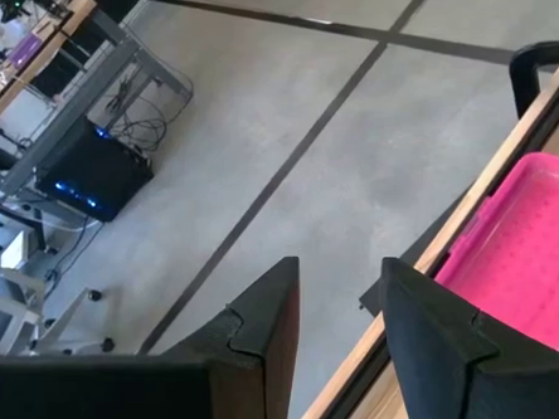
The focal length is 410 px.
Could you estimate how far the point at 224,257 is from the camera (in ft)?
6.539

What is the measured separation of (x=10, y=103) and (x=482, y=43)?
263.5 cm

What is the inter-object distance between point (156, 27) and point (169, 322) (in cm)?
330.9

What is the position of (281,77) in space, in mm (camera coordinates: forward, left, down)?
(2477, -15, -803)

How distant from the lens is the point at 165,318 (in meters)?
2.023

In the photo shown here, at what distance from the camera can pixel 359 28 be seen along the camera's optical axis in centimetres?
227.5

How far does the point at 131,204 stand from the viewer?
2.736 m

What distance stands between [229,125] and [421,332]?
2.547 m

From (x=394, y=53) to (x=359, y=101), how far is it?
0.311 meters

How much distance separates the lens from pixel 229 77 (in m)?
2.835

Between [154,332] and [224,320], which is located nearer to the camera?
[224,320]

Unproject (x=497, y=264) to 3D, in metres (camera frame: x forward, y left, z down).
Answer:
(0.418, -0.233, 0.059)

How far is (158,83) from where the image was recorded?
312.3cm

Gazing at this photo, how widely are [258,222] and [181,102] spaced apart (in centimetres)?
145.8

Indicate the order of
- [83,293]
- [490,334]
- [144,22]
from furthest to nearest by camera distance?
[144,22] > [83,293] > [490,334]

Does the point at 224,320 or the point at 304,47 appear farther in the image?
the point at 304,47

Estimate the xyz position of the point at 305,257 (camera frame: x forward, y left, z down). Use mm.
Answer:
(1710, -111, 200)

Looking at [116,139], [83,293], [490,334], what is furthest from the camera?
[116,139]

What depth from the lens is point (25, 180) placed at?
2482 mm

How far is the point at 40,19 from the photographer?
2.536 m

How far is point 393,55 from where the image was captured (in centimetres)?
199.9

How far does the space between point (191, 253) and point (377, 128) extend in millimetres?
1118

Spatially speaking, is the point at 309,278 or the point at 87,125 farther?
the point at 87,125
